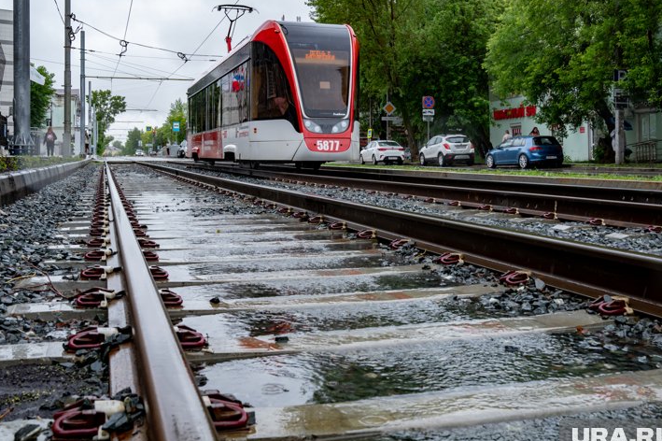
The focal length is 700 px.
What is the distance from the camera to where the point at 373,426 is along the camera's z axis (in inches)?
82.4

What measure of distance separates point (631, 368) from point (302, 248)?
12.1 feet

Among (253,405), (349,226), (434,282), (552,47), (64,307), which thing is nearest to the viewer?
(253,405)

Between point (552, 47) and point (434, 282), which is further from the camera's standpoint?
point (552, 47)

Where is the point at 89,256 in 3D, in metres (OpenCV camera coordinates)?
(-1.83, 0.27, 5.32)

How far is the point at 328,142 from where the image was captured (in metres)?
16.6

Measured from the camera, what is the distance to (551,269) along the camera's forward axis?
14.5 feet

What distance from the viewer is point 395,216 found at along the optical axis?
264 inches

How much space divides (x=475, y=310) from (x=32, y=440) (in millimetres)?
2415

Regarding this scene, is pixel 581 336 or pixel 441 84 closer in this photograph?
pixel 581 336

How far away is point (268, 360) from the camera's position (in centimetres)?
283

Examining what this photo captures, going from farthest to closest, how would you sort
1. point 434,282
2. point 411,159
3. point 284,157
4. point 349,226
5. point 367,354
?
point 411,159
point 284,157
point 349,226
point 434,282
point 367,354

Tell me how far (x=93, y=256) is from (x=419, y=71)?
122 feet

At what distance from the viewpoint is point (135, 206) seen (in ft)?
36.1

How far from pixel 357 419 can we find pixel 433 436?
245 millimetres

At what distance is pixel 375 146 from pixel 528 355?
35576mm

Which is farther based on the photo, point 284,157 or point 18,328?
point 284,157

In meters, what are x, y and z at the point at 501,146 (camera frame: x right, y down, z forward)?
(7.22, -3.14, 29.69)

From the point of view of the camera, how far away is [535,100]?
32847 mm

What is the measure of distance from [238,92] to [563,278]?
1549 centimetres

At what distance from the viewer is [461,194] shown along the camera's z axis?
37.2 ft

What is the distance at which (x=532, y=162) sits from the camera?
27611mm

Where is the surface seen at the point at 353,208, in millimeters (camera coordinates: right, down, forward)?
(248, -129, 7785)
